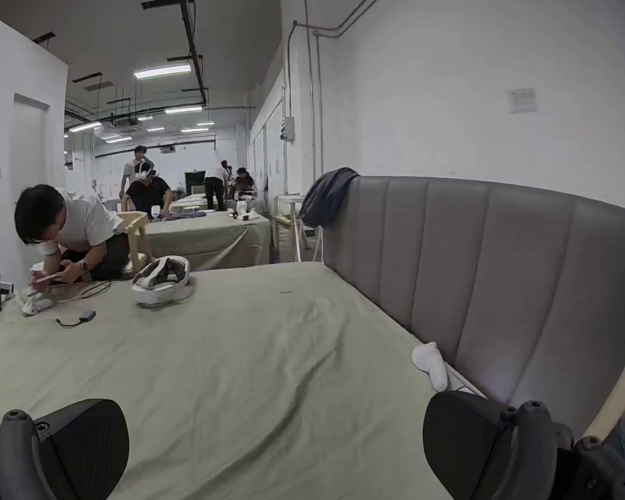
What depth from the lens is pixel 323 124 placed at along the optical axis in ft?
11.97

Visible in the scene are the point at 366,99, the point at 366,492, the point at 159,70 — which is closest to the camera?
the point at 366,492

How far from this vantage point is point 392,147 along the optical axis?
2686mm

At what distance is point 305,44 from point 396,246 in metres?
4.08

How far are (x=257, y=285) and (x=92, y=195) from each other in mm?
890

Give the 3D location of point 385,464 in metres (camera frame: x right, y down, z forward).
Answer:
(0.116, 0.298, 0.285)

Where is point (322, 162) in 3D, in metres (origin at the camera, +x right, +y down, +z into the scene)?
(0.168, -1.288, 3.784)

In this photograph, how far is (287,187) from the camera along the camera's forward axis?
4.59m

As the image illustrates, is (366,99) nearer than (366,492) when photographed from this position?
No

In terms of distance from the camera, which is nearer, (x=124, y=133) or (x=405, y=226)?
(x=405, y=226)

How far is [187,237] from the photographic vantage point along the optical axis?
76.65 inches

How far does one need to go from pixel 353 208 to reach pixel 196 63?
599.5 cm

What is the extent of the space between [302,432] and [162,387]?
0.28 m

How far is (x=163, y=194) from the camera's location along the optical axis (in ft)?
9.63

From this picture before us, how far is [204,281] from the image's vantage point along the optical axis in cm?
94.5

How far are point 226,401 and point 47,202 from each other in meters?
1.01

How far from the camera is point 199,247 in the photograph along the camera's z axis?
2001 millimetres

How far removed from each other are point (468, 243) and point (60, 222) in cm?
135.1

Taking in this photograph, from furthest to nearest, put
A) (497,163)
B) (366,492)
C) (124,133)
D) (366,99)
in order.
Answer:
(124,133) → (366,99) → (497,163) → (366,492)

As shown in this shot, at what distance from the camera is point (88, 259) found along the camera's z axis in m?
0.88

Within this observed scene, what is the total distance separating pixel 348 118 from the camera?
11.448ft

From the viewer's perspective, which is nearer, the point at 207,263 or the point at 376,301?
the point at 376,301

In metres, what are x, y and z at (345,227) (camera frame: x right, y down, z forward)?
(0.119, -0.082, 0.937)
